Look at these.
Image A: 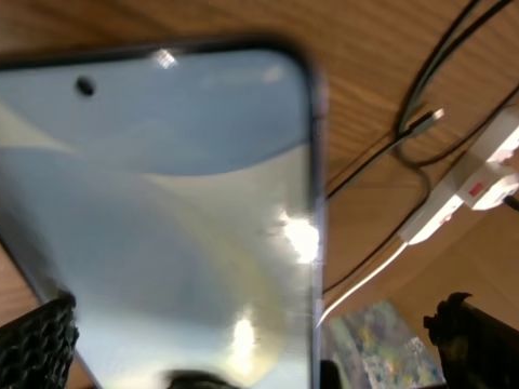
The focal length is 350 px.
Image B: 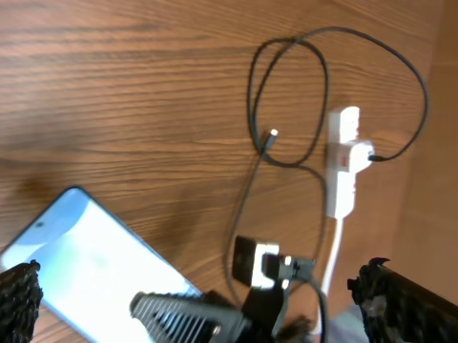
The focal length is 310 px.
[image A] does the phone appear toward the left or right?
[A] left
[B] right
A
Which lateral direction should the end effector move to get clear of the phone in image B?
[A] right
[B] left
A
